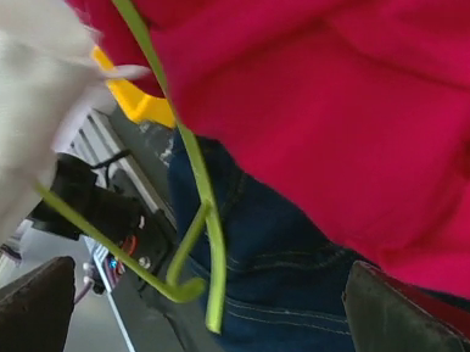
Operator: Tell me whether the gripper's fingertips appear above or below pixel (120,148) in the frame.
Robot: below
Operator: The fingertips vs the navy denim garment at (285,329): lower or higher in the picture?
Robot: higher
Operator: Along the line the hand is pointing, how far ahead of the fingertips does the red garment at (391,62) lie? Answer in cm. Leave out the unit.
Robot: 9.1
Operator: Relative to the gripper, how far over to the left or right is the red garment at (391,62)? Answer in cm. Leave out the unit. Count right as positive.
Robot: 7.7
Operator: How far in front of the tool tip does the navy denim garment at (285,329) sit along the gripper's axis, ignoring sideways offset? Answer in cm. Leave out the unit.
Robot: 3.1
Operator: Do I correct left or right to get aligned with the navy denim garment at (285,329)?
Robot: right
